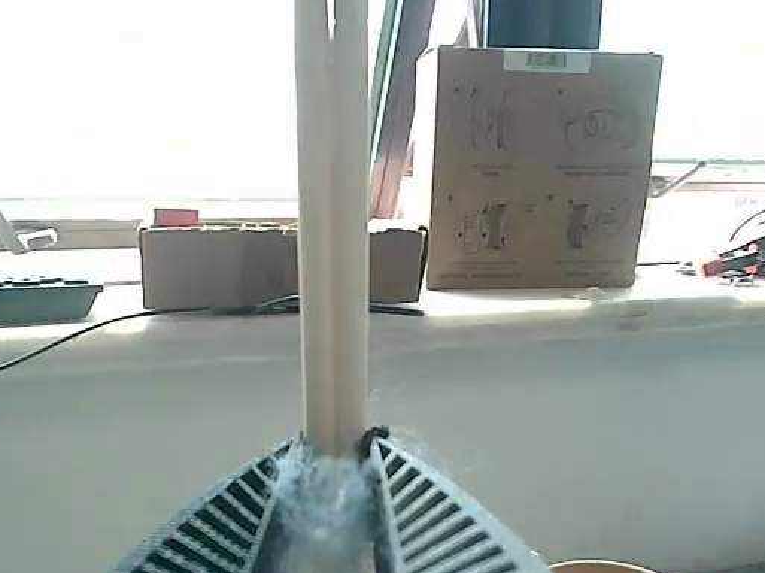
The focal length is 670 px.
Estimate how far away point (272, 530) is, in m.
0.11
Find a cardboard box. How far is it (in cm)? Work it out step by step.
Pixel: (543, 166)
Endpoints: (433, 166), (649, 176)
Apparent size = √((649 - 433)² + (176 - 166)²) = 216 px
Real size ≈ 17.8 cm
Distance = focal length × real size / apparent size = 670 × 17.8 / 216 = 55.2 cm
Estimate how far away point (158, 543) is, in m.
0.10
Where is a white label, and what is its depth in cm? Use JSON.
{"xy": [546, 60], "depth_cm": 50.3}
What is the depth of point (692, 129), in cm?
102.8
